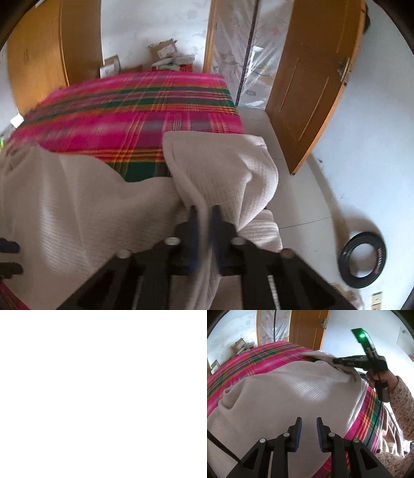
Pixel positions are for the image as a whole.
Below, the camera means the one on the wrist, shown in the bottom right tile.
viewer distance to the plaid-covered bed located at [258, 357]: 0.28 meters.
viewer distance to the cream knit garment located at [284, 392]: 0.17 meters.
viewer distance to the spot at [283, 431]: 0.12 meters.
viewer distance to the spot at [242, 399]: 0.13 meters.
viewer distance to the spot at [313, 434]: 0.13 meters.
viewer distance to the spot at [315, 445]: 0.12 meters.
